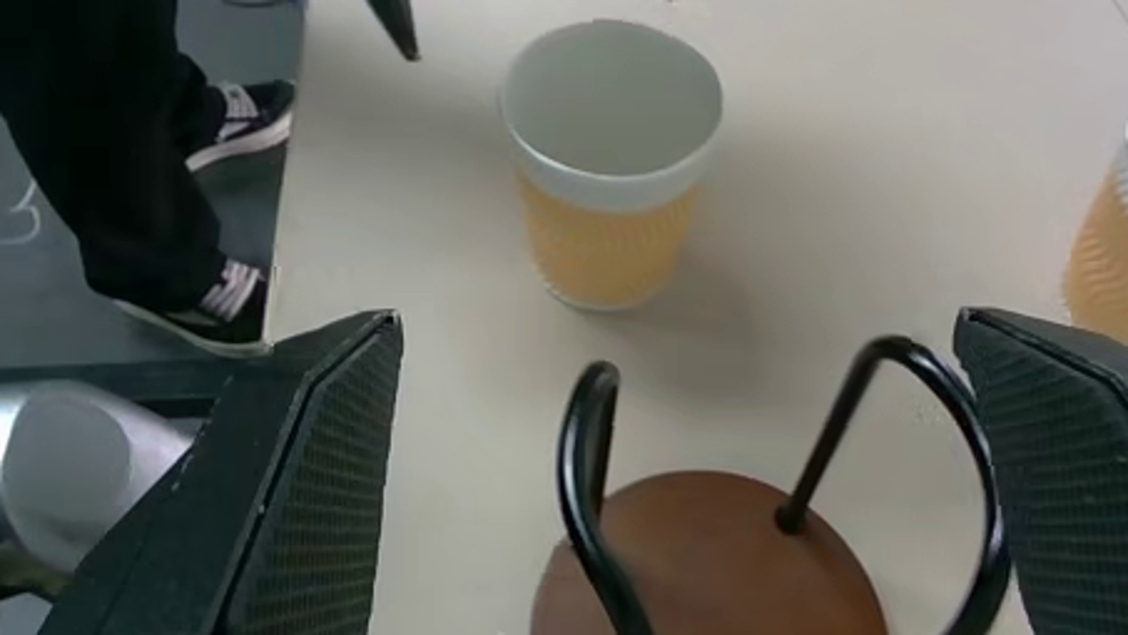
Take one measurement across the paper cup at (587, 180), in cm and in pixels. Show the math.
True size ≈ 9.9 cm
Edges: (553, 291), (636, 25)
Size in pixels = √((636 - 553)² + (291 - 25)²) = 279 px
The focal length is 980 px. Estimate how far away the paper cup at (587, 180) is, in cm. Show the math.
Distance from the camera = focal length × true size / size in pixels = 980 × 9.9 / 279 = 34.8 cm
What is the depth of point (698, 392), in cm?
34.4
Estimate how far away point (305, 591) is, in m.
0.071
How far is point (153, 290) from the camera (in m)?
1.159
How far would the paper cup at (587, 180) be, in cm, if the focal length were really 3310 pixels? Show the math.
Distance from the camera = focal length × true size / size in pixels = 3310 × 9.9 / 279 = 117.5 cm
